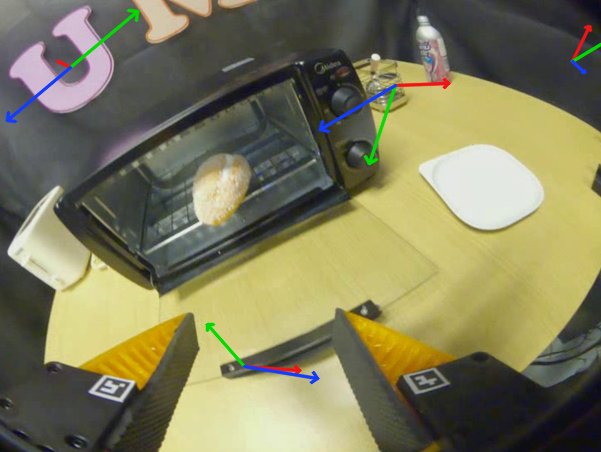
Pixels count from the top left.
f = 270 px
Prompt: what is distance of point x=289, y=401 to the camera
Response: 7.5 inches

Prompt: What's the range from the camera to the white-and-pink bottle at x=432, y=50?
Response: 15.5 inches

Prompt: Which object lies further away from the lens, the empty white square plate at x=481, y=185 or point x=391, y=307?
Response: the empty white square plate at x=481, y=185

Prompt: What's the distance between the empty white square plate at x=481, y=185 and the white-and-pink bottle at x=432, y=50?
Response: 14.7 inches

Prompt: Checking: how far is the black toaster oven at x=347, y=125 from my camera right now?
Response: 9.9 inches

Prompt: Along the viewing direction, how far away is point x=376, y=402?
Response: 2.9 inches

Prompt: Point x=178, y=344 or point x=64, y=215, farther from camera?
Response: point x=64, y=215

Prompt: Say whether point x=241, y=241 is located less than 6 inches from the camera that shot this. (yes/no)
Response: no

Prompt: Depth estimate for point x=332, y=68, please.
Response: 8.0 inches

